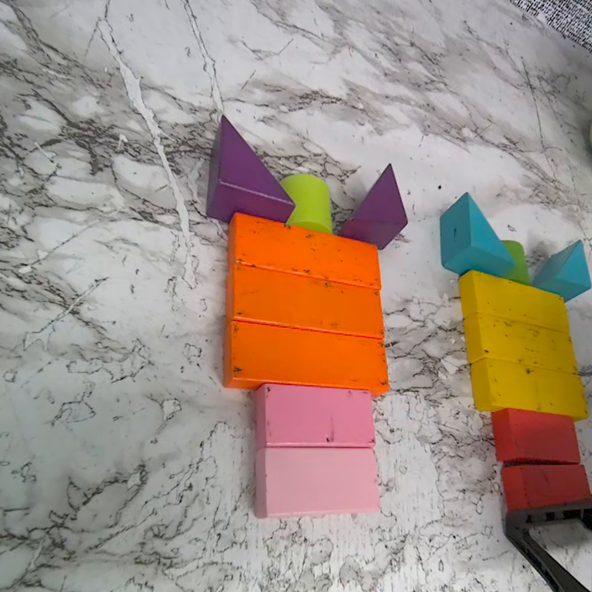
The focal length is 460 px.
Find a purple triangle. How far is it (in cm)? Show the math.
Location: (247, 189)
Edges: (208, 205), (261, 162)
Span in pixels = √((261 - 208)² + (205 - 162)²) = 68 px
Physical span ≈ 3.5 cm
Distance = focal length × physical span / span in pixels = 460 × 3.5 / 68 = 23.7 cm
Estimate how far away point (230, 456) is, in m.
0.22
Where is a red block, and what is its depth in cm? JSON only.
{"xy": [534, 437], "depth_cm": 28.6}
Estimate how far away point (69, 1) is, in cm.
25.1
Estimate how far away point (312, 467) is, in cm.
21.7
